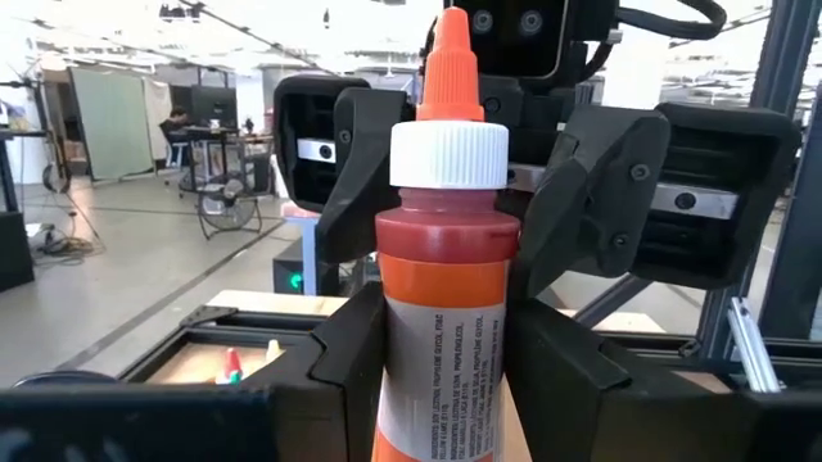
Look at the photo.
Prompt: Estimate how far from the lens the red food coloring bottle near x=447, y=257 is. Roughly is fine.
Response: approximately 9 cm

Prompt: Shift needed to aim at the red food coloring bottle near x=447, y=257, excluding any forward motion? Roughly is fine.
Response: 0 cm left / 2 cm up

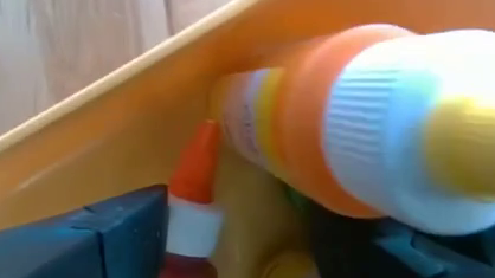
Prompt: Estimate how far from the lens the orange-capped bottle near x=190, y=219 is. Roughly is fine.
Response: approximately 10 cm

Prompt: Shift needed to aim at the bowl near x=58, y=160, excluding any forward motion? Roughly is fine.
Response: 6 cm left / 1 cm up

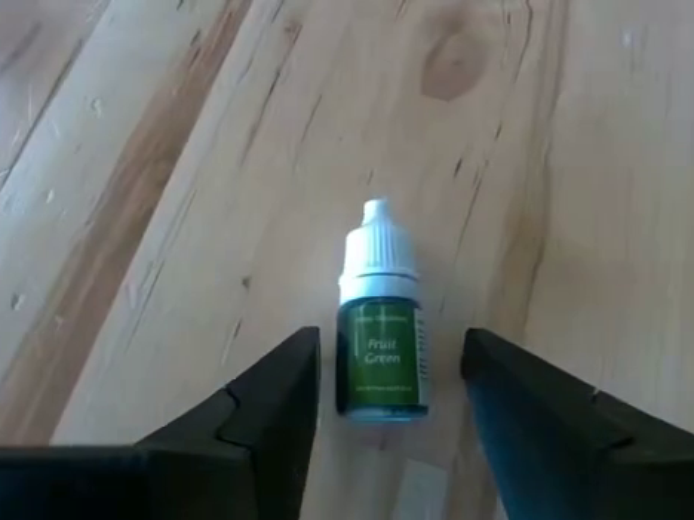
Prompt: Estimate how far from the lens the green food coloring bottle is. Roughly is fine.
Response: approximately 9 cm

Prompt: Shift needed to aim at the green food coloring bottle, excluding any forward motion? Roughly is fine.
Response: 0 cm left / 1 cm up

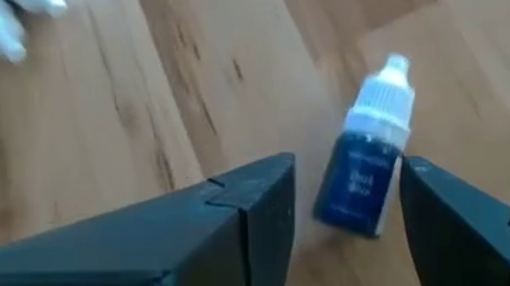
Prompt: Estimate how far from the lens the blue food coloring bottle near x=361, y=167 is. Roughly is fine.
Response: approximately 11 cm

